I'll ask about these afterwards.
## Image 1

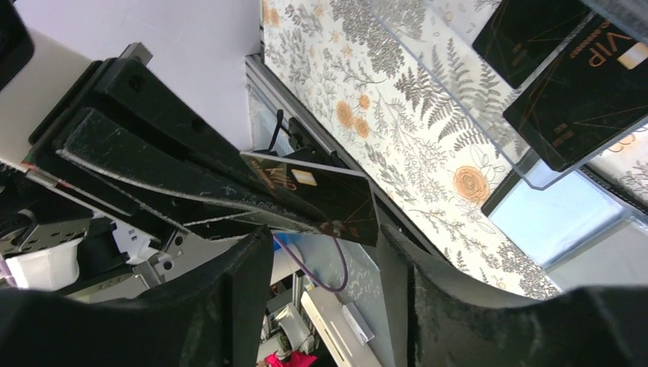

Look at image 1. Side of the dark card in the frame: right.
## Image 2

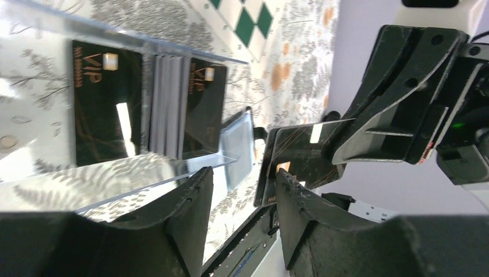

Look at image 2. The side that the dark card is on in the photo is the left.
